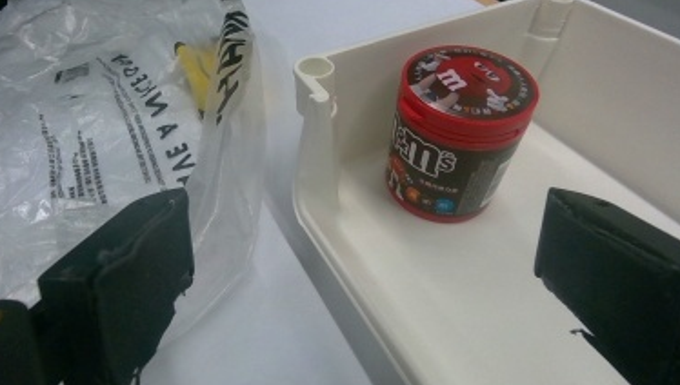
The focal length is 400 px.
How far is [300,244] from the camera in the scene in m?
0.212

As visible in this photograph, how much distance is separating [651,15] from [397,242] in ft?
4.630

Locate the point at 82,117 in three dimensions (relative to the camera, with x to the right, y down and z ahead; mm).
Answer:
(-175, -51, 261)

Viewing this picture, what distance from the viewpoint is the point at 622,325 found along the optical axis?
7.4cm

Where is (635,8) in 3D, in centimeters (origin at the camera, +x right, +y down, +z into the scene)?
(88.3, -55.2, 118.1)

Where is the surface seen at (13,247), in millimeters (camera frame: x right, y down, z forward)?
(-144, 24, 170)

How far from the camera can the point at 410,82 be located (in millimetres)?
185

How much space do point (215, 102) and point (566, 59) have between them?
0.226 m

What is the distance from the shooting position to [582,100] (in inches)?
10.11

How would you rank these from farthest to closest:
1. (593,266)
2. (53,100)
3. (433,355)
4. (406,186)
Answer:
(53,100), (406,186), (433,355), (593,266)

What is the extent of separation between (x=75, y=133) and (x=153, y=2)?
138mm

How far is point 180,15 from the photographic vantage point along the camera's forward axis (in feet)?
1.045

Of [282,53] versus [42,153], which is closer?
[42,153]

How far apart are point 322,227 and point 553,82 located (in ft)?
0.622

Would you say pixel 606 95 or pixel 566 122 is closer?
pixel 606 95

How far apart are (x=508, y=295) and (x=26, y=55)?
0.339 m

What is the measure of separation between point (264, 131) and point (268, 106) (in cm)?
5.4

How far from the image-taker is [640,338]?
7.0cm

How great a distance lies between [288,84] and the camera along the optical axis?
12.04 inches

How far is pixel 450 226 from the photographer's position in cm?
22.3

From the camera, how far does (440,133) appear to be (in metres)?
0.177

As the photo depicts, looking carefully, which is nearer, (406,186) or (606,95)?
(406,186)

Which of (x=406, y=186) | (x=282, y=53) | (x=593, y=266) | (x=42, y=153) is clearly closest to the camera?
(x=593, y=266)
